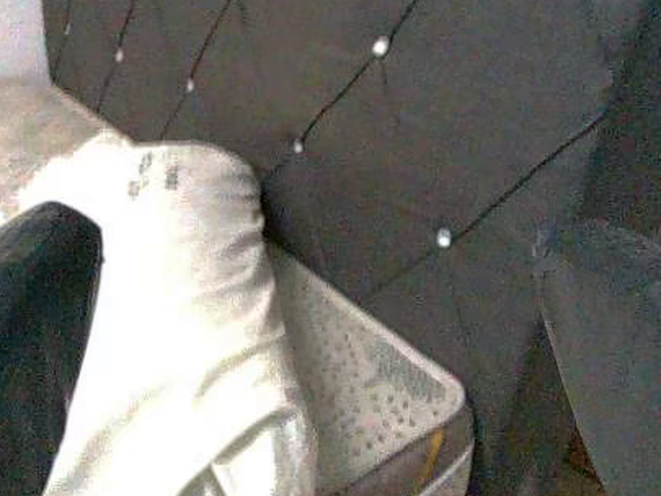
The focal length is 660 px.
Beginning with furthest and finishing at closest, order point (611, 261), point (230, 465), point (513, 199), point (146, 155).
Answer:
point (146, 155)
point (513, 199)
point (230, 465)
point (611, 261)

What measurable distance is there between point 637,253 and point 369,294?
77.5 centimetres

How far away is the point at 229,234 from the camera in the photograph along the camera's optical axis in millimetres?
729

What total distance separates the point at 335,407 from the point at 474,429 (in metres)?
0.17

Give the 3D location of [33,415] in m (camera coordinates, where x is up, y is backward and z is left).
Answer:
(-0.019, -0.073, 0.033)

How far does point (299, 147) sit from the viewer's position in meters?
0.90

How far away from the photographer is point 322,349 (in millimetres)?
793

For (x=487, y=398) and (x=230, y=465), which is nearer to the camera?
(x=230, y=465)

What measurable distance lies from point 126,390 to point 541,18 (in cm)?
47.6

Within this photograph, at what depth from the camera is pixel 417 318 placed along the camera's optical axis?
0.81 m

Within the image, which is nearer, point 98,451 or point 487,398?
point 98,451

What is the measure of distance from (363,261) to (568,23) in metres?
0.39

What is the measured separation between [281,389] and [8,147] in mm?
940

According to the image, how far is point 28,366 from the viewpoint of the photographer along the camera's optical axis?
7.0 cm

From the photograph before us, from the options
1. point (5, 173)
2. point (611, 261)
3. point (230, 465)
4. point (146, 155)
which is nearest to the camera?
point (611, 261)

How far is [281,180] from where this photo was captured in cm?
94.5

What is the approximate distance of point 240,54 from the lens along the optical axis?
947 mm

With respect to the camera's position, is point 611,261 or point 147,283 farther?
point 147,283

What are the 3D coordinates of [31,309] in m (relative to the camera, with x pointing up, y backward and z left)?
(-0.007, -0.071, 0.033)

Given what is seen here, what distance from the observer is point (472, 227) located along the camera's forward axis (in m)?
0.71

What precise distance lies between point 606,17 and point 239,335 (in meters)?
0.41

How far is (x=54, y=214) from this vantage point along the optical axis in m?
0.09

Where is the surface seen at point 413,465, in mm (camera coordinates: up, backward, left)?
(-219, -694, -82)
